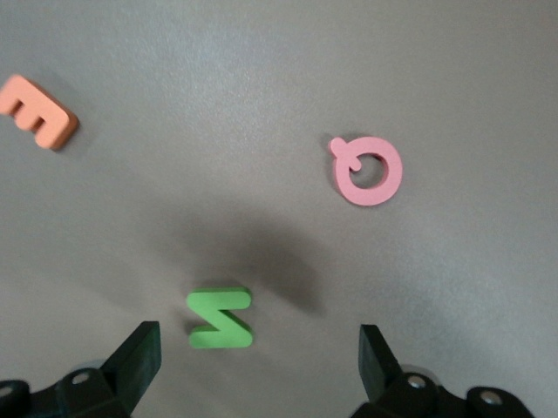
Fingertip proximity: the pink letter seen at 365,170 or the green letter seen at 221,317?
the green letter
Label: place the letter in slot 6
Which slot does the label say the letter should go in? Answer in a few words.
Slot 6
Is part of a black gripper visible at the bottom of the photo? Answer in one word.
Yes
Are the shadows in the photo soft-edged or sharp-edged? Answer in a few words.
Mostly soft-edged
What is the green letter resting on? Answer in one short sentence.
The green letter is on a plain grey surface.
